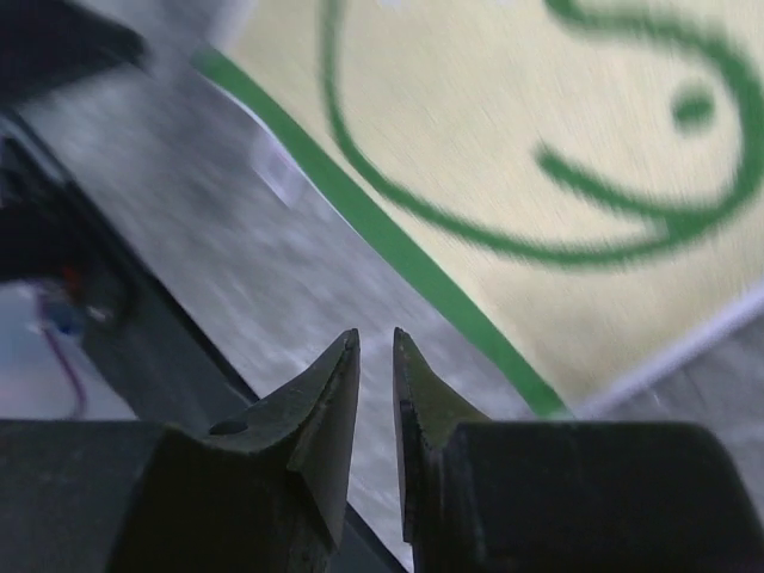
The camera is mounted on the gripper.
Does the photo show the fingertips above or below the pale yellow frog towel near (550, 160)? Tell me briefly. In the photo, the fingertips are below the pale yellow frog towel near (550, 160).
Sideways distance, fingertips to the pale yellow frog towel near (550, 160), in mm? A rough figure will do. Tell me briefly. 61 mm right, more or less.
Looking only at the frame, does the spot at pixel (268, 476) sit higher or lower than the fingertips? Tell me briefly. The spot at pixel (268, 476) is lower in the frame.
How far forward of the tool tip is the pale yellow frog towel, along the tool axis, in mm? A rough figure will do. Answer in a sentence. I'd say 59 mm.
